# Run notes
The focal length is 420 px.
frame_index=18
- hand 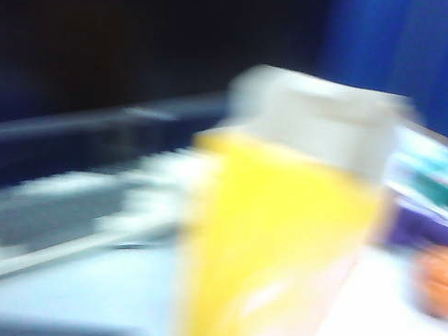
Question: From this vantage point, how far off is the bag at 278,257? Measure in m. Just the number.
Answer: 0.229

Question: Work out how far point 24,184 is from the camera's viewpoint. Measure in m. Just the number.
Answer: 0.590

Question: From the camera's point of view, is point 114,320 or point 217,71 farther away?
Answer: point 217,71

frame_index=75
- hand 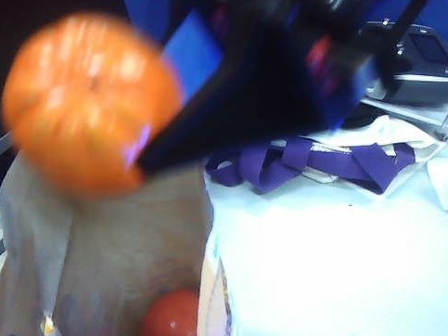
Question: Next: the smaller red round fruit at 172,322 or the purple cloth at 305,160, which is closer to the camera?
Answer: smaller red round fruit

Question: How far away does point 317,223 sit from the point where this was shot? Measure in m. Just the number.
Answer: 0.533

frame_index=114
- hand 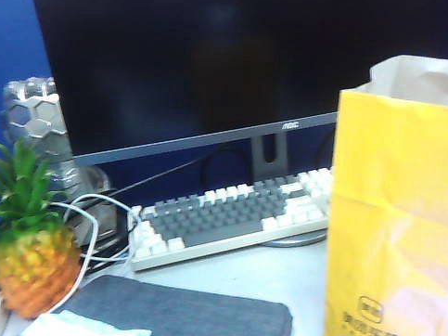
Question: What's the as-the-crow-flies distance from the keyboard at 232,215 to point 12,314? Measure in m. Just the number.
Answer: 0.329

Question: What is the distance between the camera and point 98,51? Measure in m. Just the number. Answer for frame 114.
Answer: 0.527

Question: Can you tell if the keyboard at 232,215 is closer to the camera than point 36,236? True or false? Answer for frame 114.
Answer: false

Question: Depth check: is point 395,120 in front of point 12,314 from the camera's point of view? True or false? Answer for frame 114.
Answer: true

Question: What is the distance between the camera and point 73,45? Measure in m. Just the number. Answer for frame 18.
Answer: 0.460

